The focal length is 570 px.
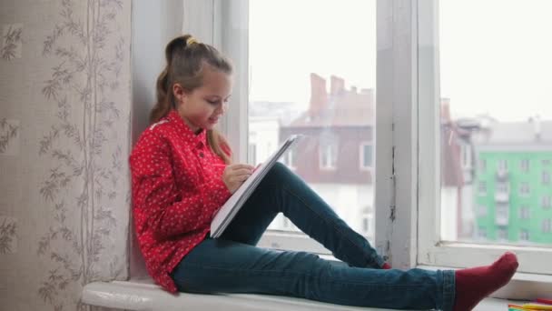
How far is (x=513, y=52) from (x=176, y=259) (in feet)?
2.79

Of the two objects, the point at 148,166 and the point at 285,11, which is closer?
the point at 148,166

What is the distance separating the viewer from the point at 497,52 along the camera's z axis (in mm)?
1262

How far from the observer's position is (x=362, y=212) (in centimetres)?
137

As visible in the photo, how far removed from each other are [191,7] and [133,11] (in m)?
0.19

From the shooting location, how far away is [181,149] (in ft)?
4.06

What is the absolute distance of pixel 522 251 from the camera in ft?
3.97

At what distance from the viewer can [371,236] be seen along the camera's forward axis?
1.35m

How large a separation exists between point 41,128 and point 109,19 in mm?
315

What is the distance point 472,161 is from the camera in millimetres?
1272

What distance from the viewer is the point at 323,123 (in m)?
1.42

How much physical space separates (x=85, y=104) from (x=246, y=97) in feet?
1.34

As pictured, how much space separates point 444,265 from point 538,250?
0.65 ft

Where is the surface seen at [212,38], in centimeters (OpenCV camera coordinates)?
(-17, -31, 150)

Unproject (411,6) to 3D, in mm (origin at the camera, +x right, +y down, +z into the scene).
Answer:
(301, -329, 1263)

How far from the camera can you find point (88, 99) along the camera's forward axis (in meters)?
1.32

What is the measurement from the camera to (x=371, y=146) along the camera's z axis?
1356 mm

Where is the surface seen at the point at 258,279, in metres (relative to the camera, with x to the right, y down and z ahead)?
(-0.03, 0.24, 1.12)

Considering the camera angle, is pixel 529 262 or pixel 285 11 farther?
pixel 285 11

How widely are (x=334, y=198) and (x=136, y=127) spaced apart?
504mm
